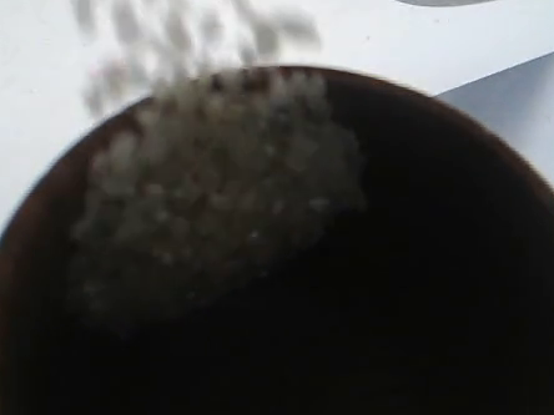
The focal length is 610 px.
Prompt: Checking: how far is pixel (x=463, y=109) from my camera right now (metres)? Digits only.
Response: 0.759

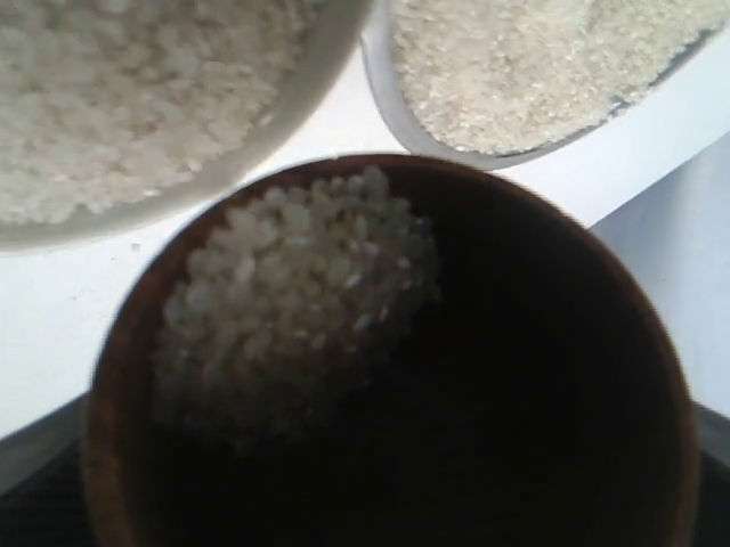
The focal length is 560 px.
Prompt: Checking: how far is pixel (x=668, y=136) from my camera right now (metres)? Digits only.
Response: 0.480

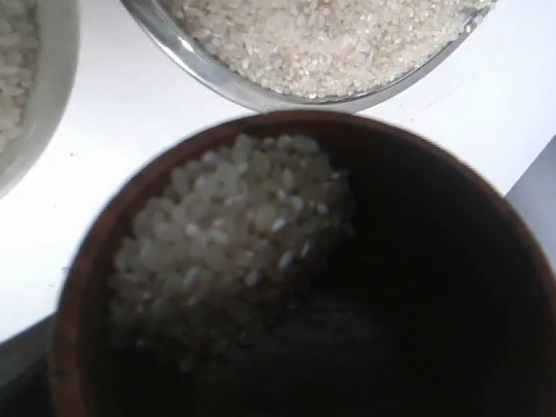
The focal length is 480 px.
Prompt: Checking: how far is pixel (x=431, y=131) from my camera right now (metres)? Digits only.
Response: 0.351

